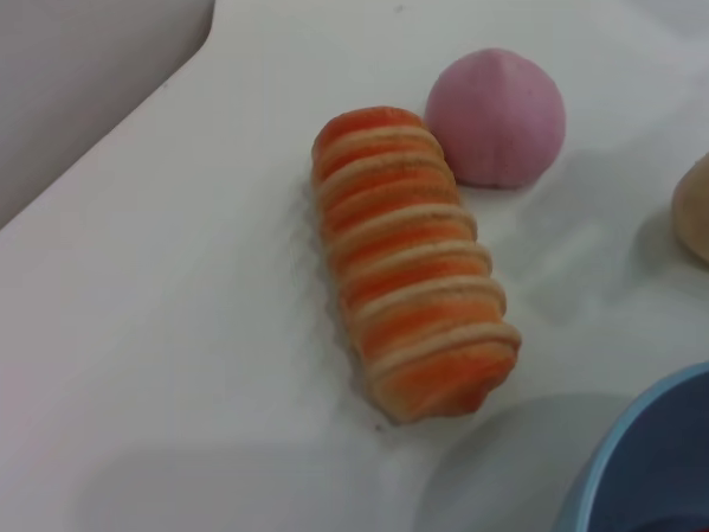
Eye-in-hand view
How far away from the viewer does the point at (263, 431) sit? 0.275m.
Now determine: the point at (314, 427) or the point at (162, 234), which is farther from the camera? The point at (162, 234).
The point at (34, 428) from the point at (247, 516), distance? 0.091m.
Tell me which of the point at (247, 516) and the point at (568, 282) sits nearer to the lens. The point at (247, 516).
